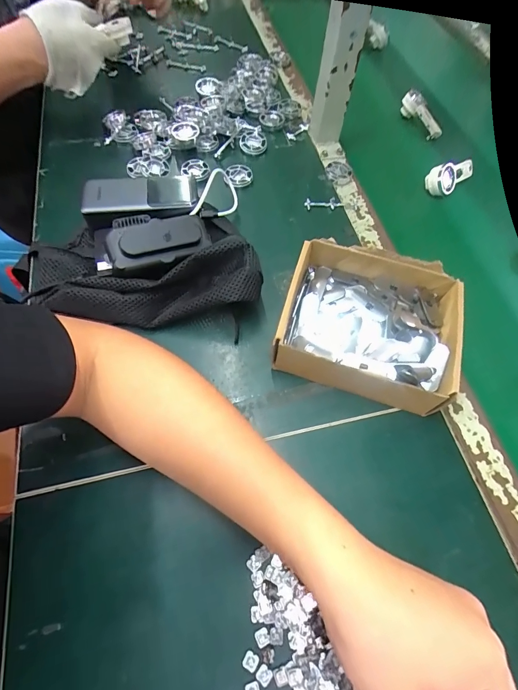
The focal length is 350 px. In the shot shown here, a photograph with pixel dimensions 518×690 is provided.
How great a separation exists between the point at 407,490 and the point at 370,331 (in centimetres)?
15.1

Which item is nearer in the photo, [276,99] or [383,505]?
[383,505]

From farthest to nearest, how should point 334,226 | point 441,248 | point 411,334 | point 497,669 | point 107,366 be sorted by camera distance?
point 441,248
point 334,226
point 411,334
point 107,366
point 497,669

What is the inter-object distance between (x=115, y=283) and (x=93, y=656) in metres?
0.308

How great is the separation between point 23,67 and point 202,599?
2.070ft

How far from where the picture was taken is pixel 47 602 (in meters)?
0.269

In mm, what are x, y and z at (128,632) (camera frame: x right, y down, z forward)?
(-98, 217, 261)

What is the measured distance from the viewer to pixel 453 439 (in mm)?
336

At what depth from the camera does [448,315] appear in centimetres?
35.6

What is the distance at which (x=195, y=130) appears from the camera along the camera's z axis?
0.508 meters

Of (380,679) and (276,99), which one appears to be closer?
(380,679)

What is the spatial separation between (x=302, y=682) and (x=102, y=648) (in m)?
0.148

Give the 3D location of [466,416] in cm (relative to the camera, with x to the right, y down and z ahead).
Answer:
(20.8, 7.1, 34.9)

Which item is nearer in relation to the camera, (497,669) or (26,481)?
(497,669)

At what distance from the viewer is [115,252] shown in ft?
1.128

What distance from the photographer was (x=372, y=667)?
19.1 centimetres

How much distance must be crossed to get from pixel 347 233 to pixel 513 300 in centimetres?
25.2

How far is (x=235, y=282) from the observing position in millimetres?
343

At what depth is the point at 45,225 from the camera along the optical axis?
460 mm

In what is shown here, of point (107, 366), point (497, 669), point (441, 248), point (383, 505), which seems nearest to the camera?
point (497, 669)

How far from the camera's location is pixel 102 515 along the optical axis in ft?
0.985

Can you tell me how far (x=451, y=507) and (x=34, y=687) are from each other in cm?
34.8

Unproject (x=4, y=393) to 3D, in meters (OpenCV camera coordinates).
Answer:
(-0.141, 0.027, 0.193)
